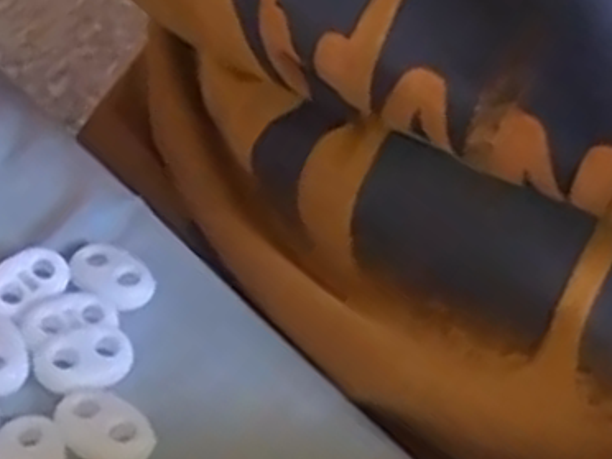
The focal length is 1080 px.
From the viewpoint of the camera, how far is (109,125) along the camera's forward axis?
35.2cm

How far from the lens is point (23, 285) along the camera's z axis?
0.809 feet

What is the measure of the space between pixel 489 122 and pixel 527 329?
49 millimetres

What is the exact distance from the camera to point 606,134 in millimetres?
189

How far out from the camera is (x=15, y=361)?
230 millimetres

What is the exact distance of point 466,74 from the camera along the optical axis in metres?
0.20

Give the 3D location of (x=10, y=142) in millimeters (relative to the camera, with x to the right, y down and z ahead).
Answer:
(-83, -24, 293)

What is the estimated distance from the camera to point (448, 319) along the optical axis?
0.23 metres

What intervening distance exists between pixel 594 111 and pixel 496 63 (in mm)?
18

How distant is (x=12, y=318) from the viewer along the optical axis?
9.45 inches

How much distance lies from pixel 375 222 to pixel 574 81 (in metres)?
0.06

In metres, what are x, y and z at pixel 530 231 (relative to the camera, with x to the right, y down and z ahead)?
(0.045, 0.000, 0.223)

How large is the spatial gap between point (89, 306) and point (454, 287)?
0.08 meters

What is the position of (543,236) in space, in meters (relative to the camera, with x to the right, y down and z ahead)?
(0.047, 0.001, 0.222)

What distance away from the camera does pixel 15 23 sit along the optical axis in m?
1.30

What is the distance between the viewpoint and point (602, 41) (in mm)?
184
